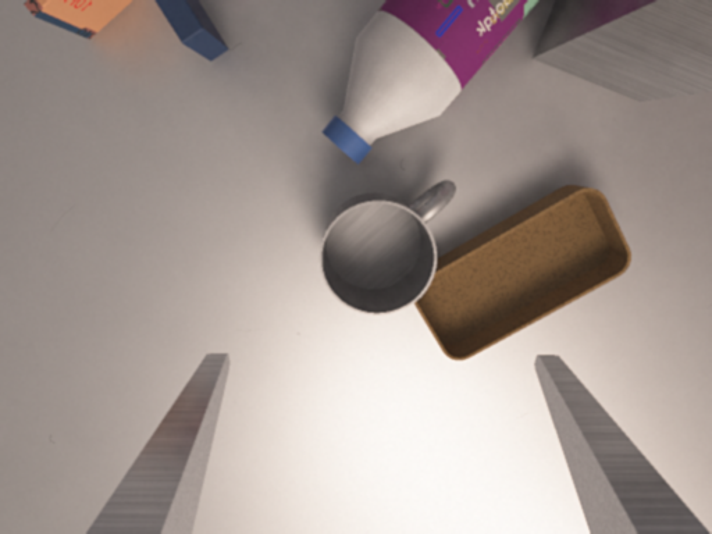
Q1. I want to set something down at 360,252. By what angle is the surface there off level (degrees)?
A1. 0°.

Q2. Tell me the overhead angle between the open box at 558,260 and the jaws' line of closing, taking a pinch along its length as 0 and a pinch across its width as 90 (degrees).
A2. 31°.

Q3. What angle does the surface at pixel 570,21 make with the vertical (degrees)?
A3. 0°.

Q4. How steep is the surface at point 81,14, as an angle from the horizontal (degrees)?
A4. 90°.

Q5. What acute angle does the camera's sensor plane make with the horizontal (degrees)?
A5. 14°.

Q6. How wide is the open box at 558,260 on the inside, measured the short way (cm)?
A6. 6.2 cm.

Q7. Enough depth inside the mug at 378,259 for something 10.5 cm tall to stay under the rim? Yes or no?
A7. No.

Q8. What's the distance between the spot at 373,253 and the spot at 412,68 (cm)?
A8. 13.0 cm.

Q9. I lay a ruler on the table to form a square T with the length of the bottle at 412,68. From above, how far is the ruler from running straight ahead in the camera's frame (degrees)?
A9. 49°.

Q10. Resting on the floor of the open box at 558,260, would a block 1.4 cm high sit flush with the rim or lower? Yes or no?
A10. Yes.

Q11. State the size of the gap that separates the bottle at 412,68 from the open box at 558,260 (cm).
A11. 8.8 cm.

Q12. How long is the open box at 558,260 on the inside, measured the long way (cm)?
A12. 13.8 cm.

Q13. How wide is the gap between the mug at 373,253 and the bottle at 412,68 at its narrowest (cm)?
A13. 2.1 cm.

